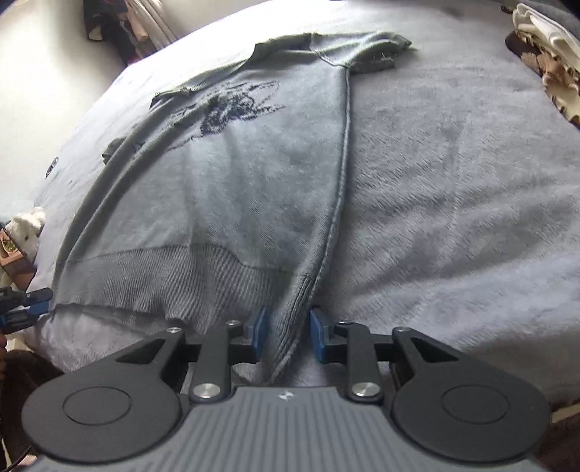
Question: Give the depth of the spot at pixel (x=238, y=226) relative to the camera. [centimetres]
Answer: Close to 19.9 centimeters.

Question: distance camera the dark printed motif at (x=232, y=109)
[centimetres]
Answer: It's 31.6 centimeters away.

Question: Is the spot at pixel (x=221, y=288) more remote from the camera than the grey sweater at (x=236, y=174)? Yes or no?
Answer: no

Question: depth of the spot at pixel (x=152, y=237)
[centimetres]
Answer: I'd say 21.8 centimeters.

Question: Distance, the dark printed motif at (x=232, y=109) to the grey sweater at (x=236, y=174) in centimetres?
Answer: 14.1 centimeters

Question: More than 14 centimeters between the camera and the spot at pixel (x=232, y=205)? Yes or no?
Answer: yes

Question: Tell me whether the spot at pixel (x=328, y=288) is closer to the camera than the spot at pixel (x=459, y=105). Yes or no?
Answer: yes

